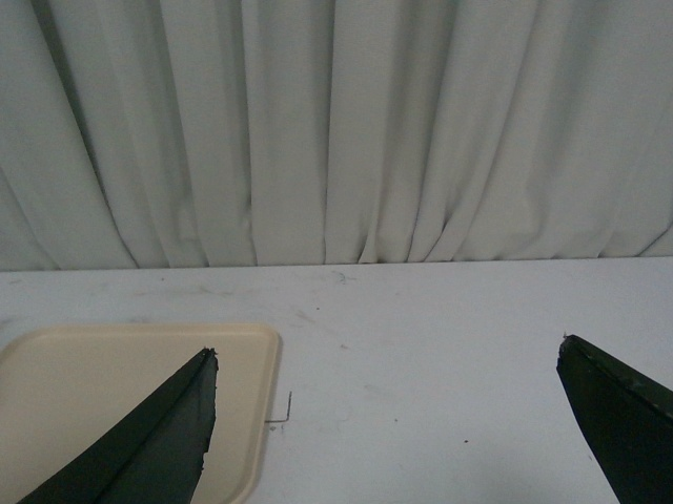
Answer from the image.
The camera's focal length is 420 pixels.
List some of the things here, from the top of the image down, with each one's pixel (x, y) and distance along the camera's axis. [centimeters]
- light gray curtain: [134, 132]; 47.3 cm
- beige plastic tray: [62, 389]; 42.0 cm

